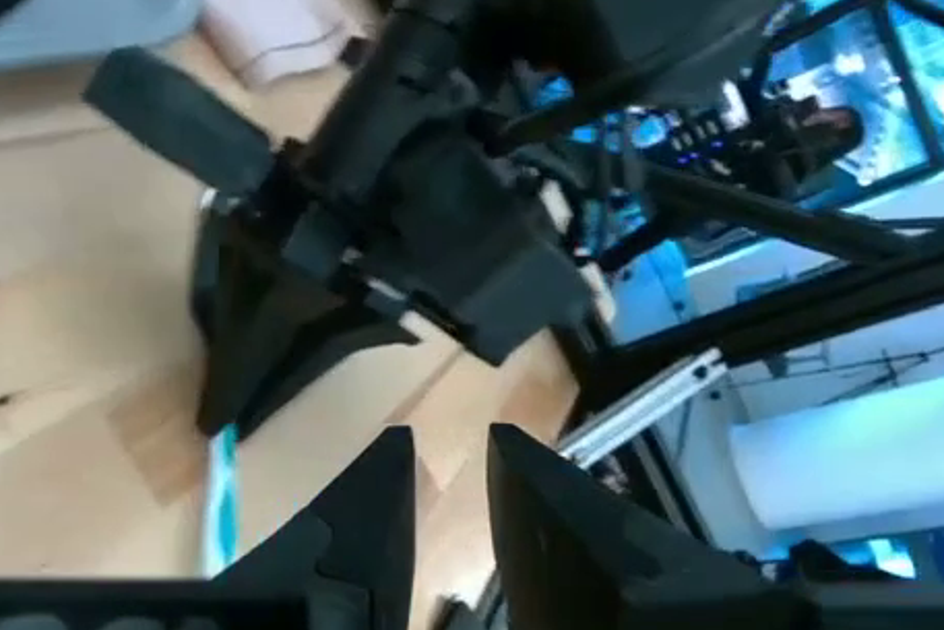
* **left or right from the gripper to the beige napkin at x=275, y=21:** Left.
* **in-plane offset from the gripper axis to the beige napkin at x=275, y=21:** 3.1 in left / 3.7 in up.
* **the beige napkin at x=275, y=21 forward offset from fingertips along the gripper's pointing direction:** 12.0 in.
